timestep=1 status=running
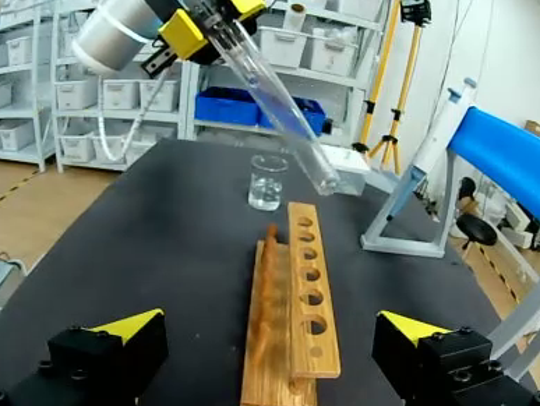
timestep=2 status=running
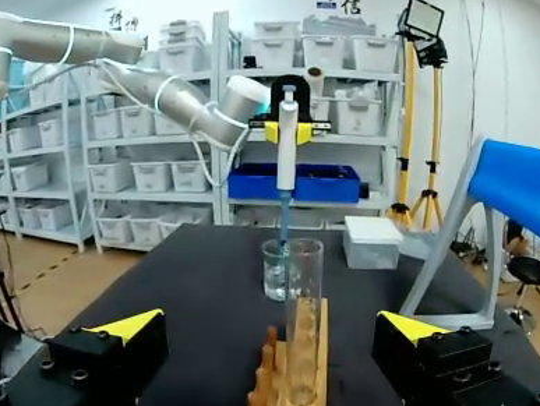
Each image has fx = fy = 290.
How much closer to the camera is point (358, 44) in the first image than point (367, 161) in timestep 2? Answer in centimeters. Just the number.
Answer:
44.9
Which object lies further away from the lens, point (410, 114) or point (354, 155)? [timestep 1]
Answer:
point (410, 114)
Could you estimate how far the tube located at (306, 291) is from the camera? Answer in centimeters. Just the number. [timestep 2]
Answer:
15.1
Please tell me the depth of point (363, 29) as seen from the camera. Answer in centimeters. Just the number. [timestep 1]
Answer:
174.9
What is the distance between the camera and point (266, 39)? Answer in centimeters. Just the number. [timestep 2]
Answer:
173.4
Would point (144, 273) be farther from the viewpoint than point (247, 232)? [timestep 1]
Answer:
no
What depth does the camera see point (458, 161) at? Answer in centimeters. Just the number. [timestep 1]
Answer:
38.3
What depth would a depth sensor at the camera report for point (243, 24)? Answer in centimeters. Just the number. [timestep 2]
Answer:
213.4
